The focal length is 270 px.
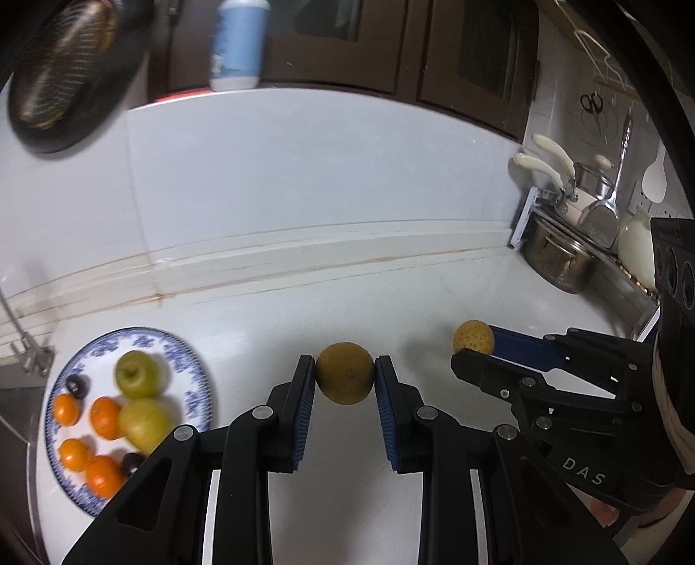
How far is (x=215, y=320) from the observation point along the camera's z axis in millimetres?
291

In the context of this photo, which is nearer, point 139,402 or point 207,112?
point 139,402

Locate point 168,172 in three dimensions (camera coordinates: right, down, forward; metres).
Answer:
(-0.202, -0.140, 0.233)

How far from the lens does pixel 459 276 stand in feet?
1.406

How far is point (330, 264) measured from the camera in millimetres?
394

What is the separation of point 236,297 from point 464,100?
1.721 ft

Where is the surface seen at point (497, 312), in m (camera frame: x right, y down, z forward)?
(0.235, 0.027, 0.363)

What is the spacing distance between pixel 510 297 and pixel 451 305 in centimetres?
13.9

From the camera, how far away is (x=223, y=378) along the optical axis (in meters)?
0.235

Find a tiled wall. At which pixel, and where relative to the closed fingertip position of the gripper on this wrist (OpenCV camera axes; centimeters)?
(304, 174), offset (-5.0, -18.7, 17.9)

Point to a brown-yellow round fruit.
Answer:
(344,380)

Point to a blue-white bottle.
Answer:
[239,44]

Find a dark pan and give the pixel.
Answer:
[64, 73]

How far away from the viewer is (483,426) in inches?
8.59

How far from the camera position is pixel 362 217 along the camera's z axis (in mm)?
386

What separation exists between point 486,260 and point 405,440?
1.696 ft

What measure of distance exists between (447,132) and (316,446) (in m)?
0.445

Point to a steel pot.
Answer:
(561, 255)

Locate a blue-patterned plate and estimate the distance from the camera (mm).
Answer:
[191, 361], 227 mm

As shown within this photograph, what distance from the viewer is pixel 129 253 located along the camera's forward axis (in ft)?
0.866

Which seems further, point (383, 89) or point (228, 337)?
point (383, 89)

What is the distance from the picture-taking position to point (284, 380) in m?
0.244

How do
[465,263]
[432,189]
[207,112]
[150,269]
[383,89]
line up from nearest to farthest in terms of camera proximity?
[207,112] < [150,269] < [383,89] < [432,189] < [465,263]
